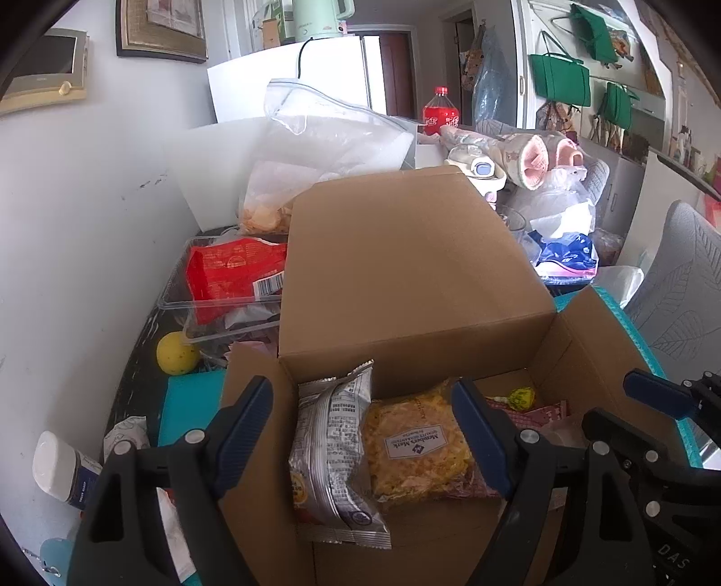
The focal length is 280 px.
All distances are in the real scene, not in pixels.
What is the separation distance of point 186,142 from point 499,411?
406 mm

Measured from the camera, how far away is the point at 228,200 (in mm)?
378

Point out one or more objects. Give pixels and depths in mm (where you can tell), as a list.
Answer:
- yellow-green candy (521, 398): 201 mm
- red bag (235, 271): 299 mm
- open cardboard box (419, 271): 225 mm
- silver snack packet (336, 455): 139 mm
- clear tray (216, 307)
- yellow ball (177, 353): 267 mm

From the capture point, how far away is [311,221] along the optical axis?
0.282 meters

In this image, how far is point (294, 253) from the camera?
25.2cm

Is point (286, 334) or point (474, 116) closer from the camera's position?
point (286, 334)

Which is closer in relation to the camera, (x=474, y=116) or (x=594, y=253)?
(x=594, y=253)

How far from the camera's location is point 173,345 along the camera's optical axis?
0.881 ft

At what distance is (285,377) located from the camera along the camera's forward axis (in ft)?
0.624

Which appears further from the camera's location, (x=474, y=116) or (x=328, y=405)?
(x=474, y=116)

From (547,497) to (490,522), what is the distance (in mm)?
169

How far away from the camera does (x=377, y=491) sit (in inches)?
5.99

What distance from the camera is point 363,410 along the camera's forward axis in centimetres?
16.6

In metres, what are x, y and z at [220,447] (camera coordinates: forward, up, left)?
(0.067, -0.042, 0.041)

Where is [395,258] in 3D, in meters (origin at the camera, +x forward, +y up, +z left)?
(0.236, 0.040, -0.031)

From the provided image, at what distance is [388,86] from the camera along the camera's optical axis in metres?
2.655

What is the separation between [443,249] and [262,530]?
0.249m
